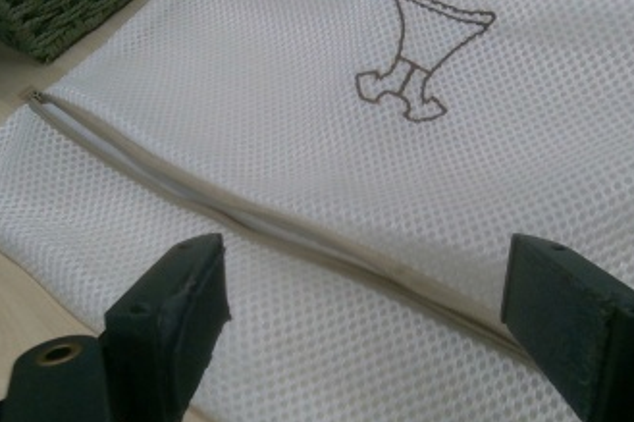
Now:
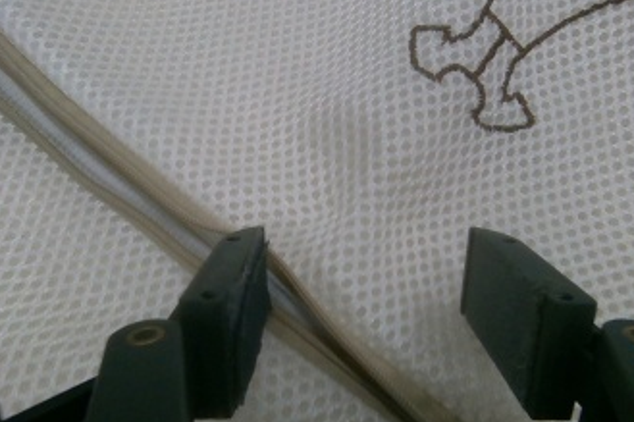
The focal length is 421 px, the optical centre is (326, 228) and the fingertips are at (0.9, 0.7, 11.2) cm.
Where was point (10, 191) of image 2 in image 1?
[122, 210]
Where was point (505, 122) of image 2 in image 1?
[428, 115]
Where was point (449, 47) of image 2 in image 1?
[380, 82]
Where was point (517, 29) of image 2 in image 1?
[422, 61]
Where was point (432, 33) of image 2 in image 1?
[368, 76]
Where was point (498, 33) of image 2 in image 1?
[409, 67]
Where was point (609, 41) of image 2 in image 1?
[482, 55]
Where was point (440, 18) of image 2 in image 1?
[371, 66]
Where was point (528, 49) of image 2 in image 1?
[433, 70]
